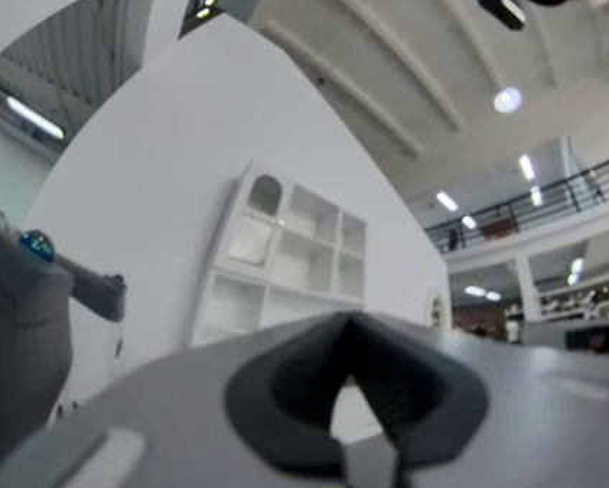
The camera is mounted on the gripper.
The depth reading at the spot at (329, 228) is 152 centimeters.
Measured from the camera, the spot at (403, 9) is 250 centimeters away.
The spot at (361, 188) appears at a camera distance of 207 centimeters.
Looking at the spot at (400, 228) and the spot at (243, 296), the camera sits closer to the spot at (243, 296).
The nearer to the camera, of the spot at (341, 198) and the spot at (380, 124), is the spot at (341, 198).
